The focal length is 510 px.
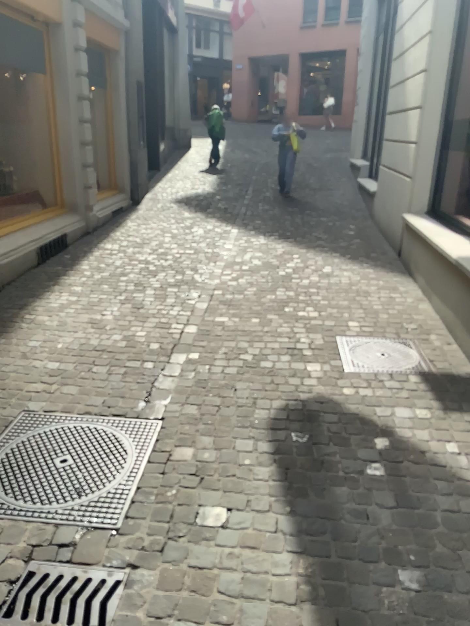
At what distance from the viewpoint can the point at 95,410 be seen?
9.74 ft

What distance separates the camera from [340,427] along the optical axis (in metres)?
2.81

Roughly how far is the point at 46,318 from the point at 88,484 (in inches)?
85.4

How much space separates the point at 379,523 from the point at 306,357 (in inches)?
63.8

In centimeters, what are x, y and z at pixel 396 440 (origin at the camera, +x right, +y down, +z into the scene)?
(86, 71, 269)

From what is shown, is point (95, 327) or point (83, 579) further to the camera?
point (95, 327)

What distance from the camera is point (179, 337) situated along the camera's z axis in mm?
3979

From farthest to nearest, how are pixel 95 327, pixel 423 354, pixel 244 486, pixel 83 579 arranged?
pixel 95 327
pixel 423 354
pixel 244 486
pixel 83 579

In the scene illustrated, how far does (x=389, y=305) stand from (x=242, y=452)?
98.9 inches

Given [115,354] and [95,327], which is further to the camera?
[95,327]

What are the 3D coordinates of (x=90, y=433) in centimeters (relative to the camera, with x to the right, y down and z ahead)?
(-78, 69, 277)

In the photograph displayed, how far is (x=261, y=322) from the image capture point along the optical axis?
4.27m

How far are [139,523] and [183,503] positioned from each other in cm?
21

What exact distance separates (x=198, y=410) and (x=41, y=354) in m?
1.33

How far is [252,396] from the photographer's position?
3.15m

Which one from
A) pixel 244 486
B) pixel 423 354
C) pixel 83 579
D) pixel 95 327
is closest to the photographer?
pixel 83 579

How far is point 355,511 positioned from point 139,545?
3.00 ft

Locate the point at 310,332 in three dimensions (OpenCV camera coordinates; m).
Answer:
(0.61, 0.21, 4.07)

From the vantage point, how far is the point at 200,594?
1.82m

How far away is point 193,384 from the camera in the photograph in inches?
130

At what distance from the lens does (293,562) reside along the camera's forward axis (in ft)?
6.39

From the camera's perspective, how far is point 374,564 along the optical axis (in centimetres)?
194
